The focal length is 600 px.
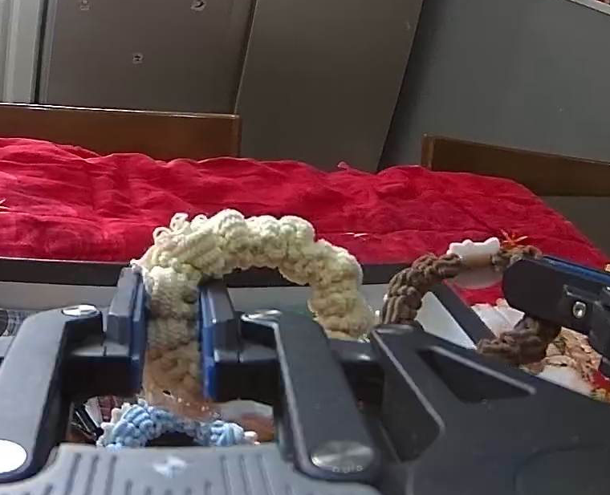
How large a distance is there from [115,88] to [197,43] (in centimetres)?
21.1

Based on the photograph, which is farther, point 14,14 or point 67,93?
point 14,14

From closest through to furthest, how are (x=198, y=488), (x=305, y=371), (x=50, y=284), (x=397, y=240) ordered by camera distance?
(x=198, y=488) < (x=305, y=371) < (x=50, y=284) < (x=397, y=240)

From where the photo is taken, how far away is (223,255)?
0.510ft

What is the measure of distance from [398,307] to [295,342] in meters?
0.129

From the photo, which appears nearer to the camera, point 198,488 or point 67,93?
point 198,488

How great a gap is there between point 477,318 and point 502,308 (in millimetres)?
94

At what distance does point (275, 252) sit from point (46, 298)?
19.2 cm

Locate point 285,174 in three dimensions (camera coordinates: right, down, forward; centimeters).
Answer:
(-1.8, -6.6, 54.2)

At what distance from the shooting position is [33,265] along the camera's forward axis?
29.1 centimetres

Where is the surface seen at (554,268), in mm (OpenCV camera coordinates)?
(87, 10, 196)

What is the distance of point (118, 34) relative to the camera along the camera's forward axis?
118.9 cm

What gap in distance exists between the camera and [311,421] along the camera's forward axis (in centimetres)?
7.4

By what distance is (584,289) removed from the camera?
185 millimetres

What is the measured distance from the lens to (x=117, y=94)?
4.144 ft

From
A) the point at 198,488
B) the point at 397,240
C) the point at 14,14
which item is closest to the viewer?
the point at 198,488

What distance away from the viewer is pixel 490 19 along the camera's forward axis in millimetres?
1343

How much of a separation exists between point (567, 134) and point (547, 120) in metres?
0.066

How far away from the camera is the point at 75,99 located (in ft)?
4.046

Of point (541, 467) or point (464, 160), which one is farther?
point (464, 160)

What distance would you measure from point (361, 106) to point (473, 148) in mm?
800

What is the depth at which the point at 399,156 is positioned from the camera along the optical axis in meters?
1.661

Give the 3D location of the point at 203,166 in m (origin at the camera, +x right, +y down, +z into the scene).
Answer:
(-0.089, -0.071, 0.515)
